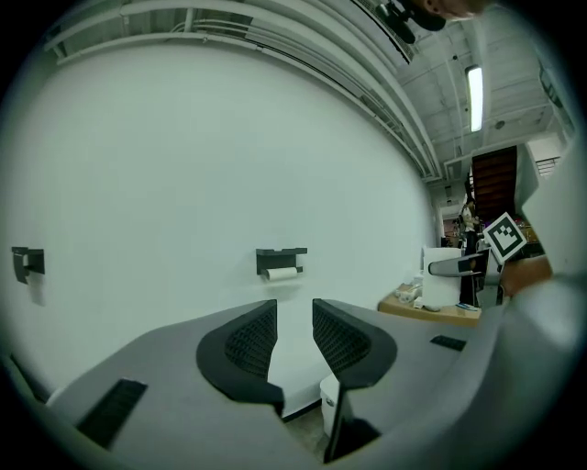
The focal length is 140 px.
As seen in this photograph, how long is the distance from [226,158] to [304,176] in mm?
381

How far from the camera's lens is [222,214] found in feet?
1.557

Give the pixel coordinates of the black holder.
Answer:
[282,254]

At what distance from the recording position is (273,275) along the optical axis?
48.7cm

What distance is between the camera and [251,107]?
56.0cm

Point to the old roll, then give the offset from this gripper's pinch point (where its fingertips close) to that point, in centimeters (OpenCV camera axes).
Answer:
[282, 273], offset (-5.2, 9.9, 39.5)

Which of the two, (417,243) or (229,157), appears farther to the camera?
(417,243)

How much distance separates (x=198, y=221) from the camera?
43.2cm

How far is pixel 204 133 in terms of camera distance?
44.9 cm

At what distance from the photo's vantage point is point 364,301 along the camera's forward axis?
0.860m

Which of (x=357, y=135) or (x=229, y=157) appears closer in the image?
(x=229, y=157)

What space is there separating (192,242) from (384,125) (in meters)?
2.165

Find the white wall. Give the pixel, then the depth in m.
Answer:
(184, 184), 0.412 m

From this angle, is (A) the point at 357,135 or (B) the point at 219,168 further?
(A) the point at 357,135

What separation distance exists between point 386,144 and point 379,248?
4.687 ft

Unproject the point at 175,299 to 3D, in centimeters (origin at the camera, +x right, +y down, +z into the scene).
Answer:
(-40.9, 23.4, 36.5)

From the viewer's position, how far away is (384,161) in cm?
126.6

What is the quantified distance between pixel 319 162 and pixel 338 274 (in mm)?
656

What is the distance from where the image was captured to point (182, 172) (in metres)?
0.408

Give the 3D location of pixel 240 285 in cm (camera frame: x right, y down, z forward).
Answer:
(-20.0, 19.9, 48.6)
